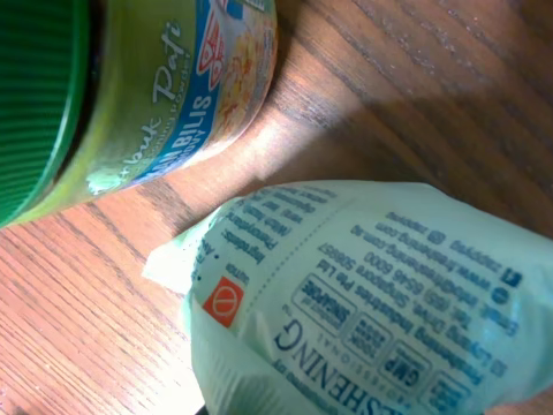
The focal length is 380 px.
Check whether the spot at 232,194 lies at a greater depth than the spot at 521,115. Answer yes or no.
yes
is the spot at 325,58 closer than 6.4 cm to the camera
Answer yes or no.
no
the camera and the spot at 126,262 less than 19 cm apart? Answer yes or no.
yes
